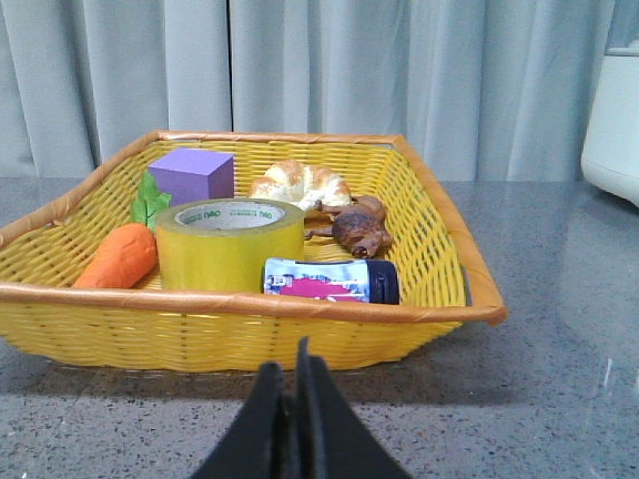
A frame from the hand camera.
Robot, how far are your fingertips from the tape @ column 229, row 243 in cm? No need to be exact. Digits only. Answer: 25
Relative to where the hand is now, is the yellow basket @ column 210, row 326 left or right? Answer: left
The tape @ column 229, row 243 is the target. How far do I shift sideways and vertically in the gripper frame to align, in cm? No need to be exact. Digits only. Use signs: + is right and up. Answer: [-4, -5]
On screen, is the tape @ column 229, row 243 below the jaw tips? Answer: no
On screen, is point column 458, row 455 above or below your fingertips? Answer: below
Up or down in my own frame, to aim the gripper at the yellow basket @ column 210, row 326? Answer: down
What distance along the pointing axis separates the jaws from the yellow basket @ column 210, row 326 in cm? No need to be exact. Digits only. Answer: 14
